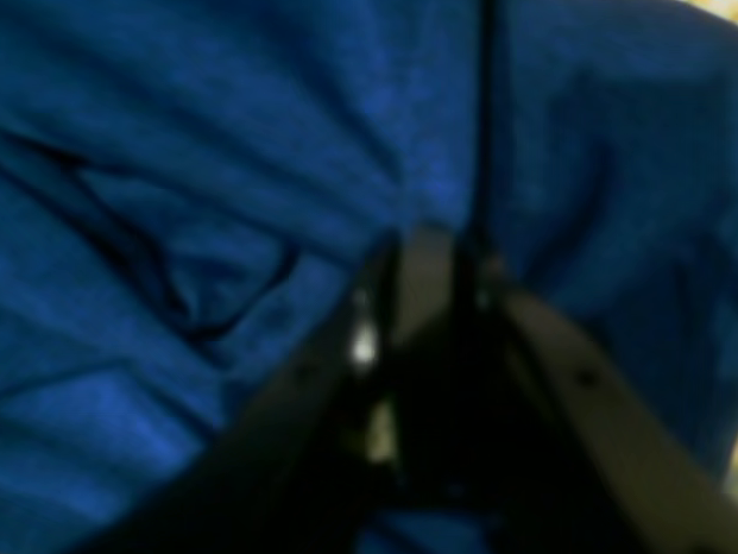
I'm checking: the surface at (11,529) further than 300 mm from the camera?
No.
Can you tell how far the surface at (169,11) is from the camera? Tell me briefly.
Roughly 142 mm.
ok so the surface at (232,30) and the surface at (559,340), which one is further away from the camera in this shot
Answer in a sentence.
The surface at (232,30) is more distant.
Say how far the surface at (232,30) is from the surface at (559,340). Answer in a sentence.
It comes to 98 mm.
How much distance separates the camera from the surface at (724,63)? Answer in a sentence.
It's roughly 144 mm from the lens.
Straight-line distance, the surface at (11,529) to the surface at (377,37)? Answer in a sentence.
It comes to 145 mm.
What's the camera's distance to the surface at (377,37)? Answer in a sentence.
It's about 140 mm away.
